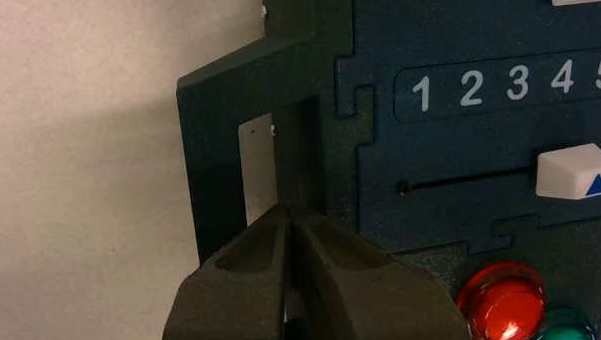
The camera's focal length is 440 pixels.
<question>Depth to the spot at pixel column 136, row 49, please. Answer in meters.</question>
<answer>Close to 0.191 meters.</answer>
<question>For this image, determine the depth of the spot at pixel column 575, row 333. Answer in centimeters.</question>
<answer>17.9 centimeters or so.</answer>
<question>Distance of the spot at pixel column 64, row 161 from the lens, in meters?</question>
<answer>Maybe 0.199 meters.</answer>
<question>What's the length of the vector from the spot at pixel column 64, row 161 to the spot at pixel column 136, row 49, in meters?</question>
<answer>About 0.064 meters.</answer>
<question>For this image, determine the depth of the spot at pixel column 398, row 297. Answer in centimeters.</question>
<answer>It's 8.1 centimeters away.</answer>
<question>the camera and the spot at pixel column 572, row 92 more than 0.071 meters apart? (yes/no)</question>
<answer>Yes.</answer>
